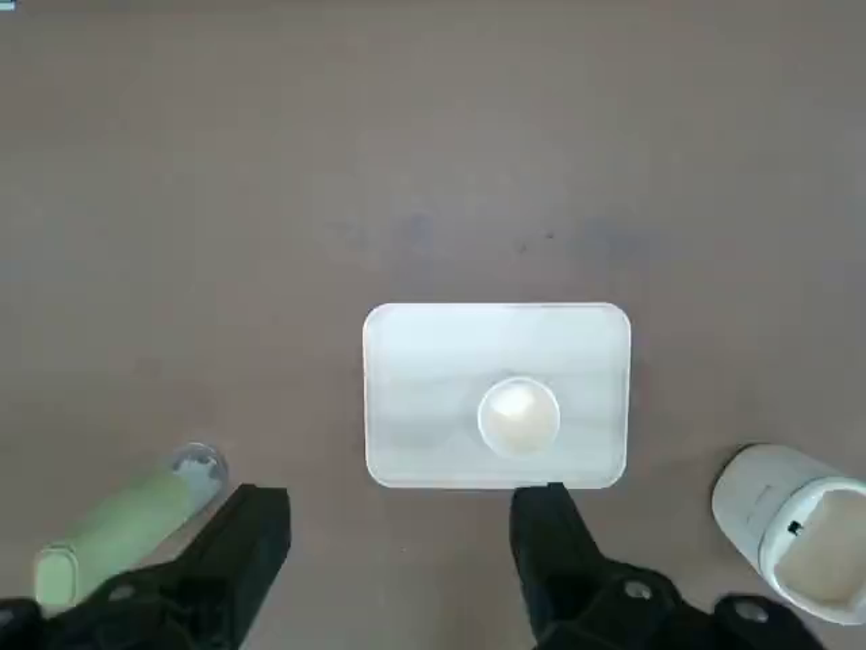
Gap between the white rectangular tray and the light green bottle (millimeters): 176
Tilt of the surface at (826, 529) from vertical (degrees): 79
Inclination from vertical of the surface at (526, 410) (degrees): 89
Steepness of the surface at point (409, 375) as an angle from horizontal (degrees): 0
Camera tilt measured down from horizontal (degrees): 84
